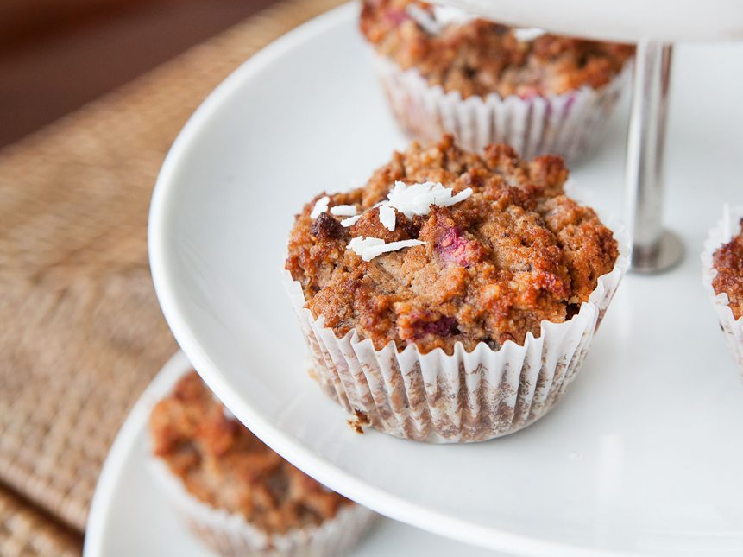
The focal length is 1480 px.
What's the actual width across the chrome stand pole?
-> 0.8 cm
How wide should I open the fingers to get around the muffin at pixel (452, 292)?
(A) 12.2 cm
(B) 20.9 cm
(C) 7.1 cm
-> C
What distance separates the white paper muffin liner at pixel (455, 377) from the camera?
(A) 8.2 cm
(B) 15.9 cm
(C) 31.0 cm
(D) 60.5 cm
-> C
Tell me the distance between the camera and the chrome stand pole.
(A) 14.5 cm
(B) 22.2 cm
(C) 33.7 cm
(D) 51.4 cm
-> C
